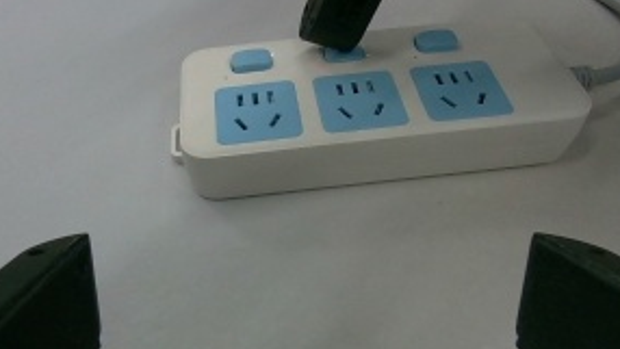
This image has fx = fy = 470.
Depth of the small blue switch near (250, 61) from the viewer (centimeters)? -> 20.7
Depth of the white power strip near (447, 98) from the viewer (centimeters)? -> 18.9
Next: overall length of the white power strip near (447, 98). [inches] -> 6.5
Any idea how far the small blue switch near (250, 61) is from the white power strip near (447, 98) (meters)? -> 0.085
